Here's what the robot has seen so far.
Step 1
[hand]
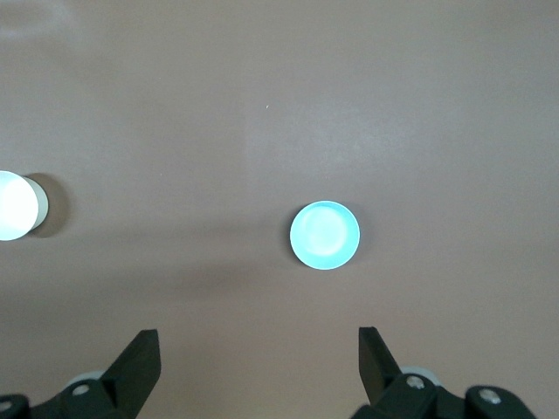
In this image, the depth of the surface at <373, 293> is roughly 63.1 centimetres.
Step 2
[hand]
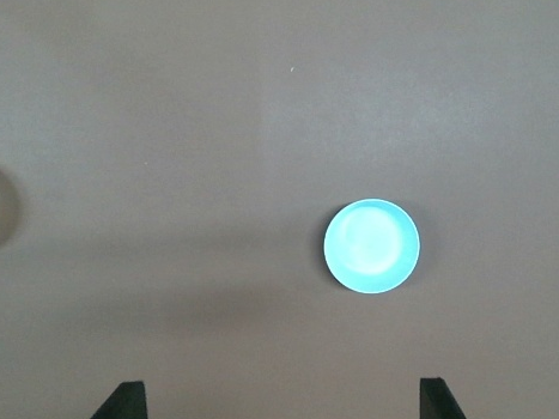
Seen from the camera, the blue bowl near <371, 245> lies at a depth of 60.1 centimetres.
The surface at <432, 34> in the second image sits 57.9 centimetres from the camera.
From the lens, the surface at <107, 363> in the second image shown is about 65.3 centimetres away.
